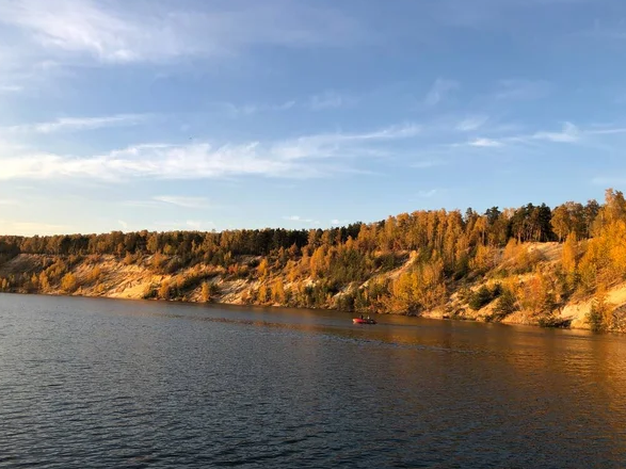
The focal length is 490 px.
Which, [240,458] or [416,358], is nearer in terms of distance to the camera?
[240,458]

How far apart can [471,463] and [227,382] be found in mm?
27546

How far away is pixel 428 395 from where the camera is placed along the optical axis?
47.5 meters

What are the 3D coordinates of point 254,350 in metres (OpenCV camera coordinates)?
(-8.99, 17.80, 75.04)

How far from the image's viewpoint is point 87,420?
35.1 m

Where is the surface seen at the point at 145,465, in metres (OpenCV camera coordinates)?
(-9.44, 13.04, 27.56)

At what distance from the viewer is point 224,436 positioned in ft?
109

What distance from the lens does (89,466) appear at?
27169 millimetres

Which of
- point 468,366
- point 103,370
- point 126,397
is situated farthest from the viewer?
point 468,366

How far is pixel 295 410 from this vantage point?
40.1 meters

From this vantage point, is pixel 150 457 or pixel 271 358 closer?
pixel 150 457

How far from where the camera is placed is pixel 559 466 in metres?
30.1

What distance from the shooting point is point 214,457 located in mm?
29268

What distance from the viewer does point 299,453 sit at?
30.5 m

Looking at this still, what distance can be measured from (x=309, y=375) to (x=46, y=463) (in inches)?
1255

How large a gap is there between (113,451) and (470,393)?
112 feet

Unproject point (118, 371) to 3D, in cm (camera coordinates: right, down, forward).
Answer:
(-2109, 1493, 5309)

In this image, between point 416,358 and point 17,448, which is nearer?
point 17,448

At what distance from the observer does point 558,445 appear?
34.1m

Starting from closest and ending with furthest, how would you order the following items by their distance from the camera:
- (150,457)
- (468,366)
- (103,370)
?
1. (150,457)
2. (103,370)
3. (468,366)

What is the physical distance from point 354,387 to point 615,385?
97.7ft

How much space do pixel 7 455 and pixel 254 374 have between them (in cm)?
2929

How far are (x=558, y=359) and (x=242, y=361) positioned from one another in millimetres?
47544
